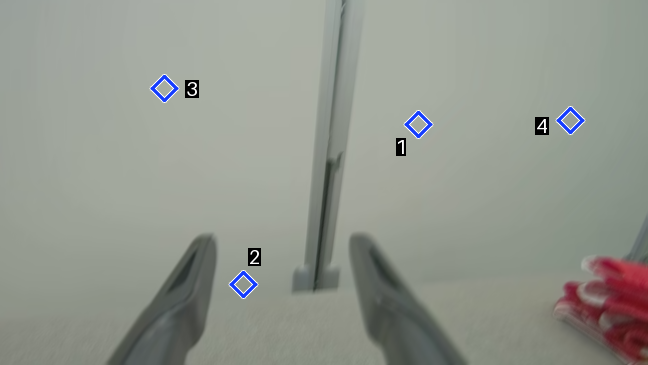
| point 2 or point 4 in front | point 2 |
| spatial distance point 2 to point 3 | 440 millimeters |
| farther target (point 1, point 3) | point 1 |
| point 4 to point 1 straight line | 407 millimeters |
